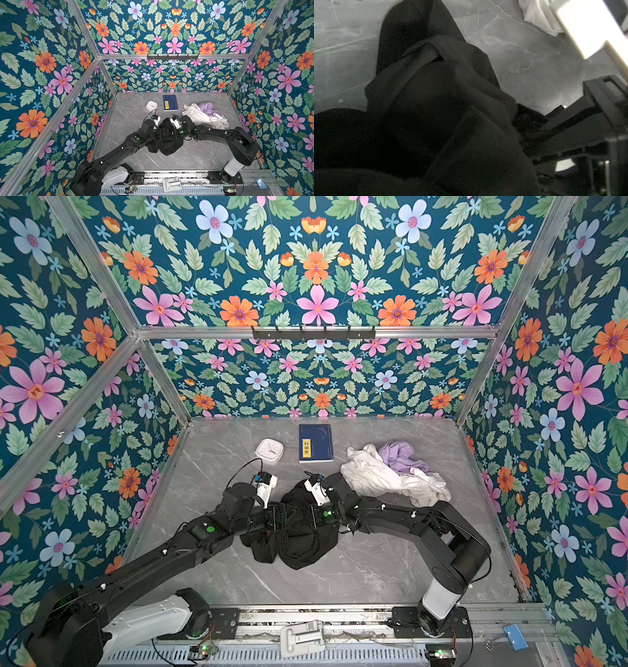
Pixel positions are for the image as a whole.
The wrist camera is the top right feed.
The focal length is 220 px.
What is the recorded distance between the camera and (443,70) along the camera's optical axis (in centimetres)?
14.8

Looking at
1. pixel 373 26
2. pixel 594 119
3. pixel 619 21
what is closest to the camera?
pixel 619 21

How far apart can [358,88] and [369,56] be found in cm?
3.1

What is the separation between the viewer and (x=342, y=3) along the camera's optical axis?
0.22m

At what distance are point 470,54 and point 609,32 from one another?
120 millimetres

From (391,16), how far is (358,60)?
5.1 cm

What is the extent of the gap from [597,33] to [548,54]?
0.713 feet

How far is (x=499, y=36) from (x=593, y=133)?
19.0 cm

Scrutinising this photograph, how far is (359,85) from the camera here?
0.21 metres

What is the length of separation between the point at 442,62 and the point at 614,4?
10.9cm

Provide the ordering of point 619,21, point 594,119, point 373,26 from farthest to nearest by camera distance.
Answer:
point 373,26 → point 594,119 → point 619,21

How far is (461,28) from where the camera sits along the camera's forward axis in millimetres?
261

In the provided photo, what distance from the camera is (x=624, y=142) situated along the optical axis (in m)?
0.11

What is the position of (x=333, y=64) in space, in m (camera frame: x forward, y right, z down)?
(0.212, -0.116, -0.028)

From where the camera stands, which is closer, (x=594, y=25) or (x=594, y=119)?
(x=594, y=25)

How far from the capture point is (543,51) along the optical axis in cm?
29.8

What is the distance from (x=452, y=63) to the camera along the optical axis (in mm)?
152

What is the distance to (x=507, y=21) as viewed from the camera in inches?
11.31

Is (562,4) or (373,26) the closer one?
(562,4)

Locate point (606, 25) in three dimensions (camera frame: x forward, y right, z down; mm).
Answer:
(89, 62, -31)

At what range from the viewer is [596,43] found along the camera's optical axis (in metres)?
0.09

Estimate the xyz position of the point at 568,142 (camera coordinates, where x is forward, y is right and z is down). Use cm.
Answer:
(12.5, 6.0, 2.5)
